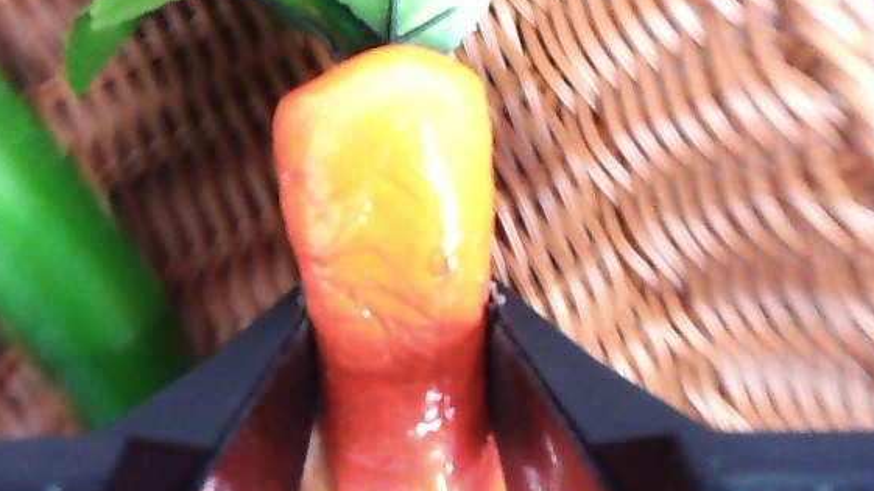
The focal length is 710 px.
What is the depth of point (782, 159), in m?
0.128
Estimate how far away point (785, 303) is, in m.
0.140
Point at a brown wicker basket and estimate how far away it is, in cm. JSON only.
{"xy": [678, 53], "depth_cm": 13.5}
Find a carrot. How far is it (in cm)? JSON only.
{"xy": [384, 139], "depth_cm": 8.9}
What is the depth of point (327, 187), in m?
0.091
